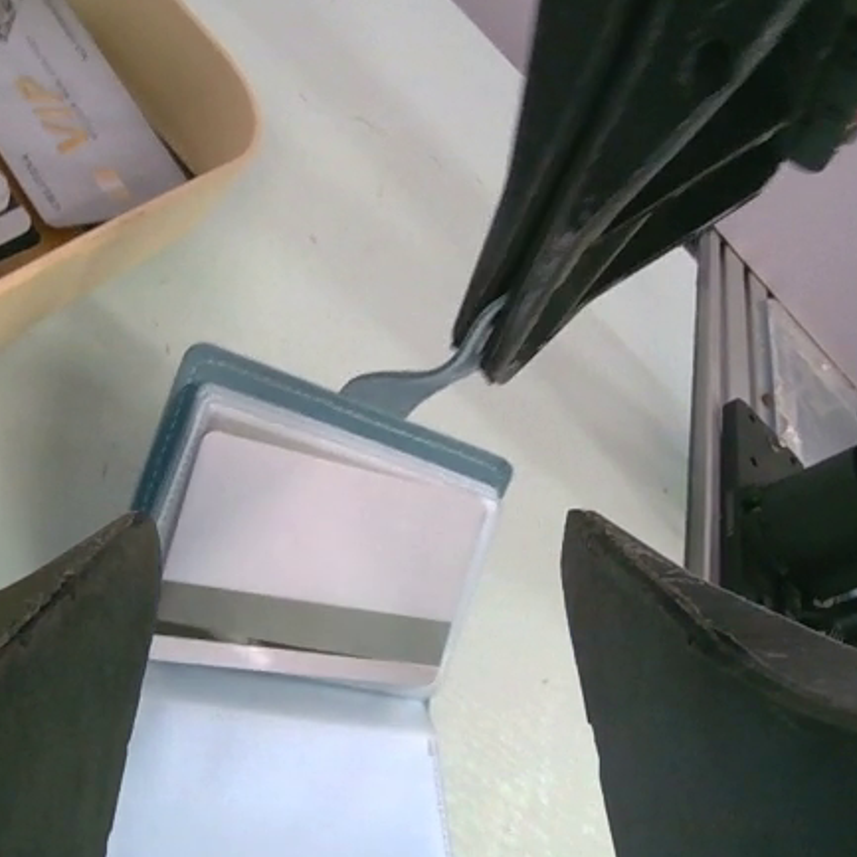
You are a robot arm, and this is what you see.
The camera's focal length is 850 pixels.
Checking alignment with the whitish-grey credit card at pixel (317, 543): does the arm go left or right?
left
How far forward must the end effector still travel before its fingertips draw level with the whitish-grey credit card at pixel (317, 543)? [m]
0.028
